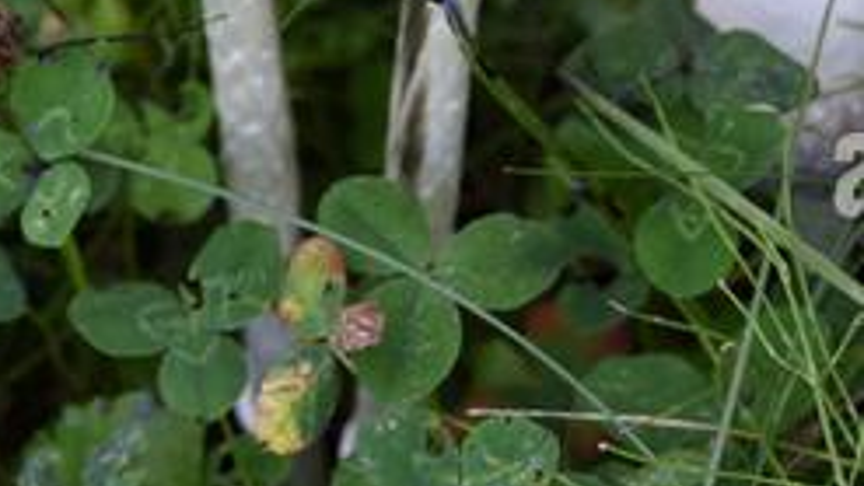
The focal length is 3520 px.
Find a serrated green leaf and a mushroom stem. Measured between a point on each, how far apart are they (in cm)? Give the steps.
Serrated green leaf: at (501, 260), depth ≈ 53.1 cm
Mushroom stem: at (243, 40), depth ≈ 54.8 cm
Gap across the image ≈ 5.1 cm
Depth gap = 54.8 - 53.1 = 1.7 cm
Total distance = sqrt(gap across the image^2 + depth gap^2) = sqrt(5.1^2 + 1.7^2) = 5.4 cm
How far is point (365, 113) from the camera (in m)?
0.616
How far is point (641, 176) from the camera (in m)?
0.552
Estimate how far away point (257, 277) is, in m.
0.528
